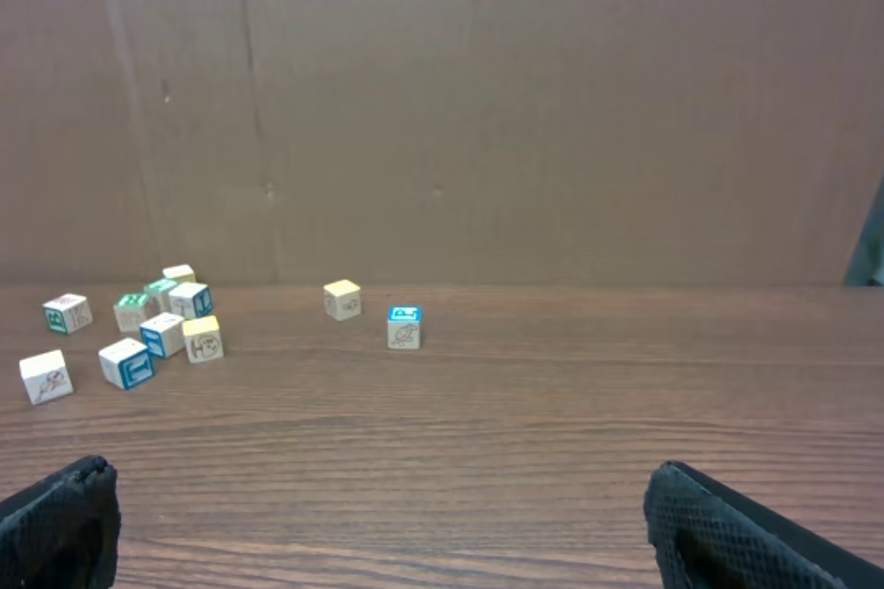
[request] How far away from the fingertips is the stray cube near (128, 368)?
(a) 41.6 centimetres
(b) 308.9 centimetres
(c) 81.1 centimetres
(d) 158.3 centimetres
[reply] (a) 41.6 centimetres
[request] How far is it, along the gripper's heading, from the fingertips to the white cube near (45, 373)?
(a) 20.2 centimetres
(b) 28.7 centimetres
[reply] (b) 28.7 centimetres
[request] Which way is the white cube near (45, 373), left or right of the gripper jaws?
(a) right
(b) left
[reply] (b) left
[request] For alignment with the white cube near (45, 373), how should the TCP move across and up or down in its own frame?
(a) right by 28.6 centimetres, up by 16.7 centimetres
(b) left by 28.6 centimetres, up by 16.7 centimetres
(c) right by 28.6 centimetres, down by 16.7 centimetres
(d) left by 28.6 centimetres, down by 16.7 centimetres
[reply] (d) left by 28.6 centimetres, down by 16.7 centimetres
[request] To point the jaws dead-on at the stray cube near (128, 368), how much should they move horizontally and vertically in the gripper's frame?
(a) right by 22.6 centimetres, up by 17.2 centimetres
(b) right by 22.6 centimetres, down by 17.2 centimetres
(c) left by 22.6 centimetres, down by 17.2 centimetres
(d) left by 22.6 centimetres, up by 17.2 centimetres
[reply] (c) left by 22.6 centimetres, down by 17.2 centimetres
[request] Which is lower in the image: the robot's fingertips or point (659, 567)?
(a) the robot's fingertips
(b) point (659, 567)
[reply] (b) point (659, 567)
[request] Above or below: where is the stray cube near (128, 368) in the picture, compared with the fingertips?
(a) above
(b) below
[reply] (a) above
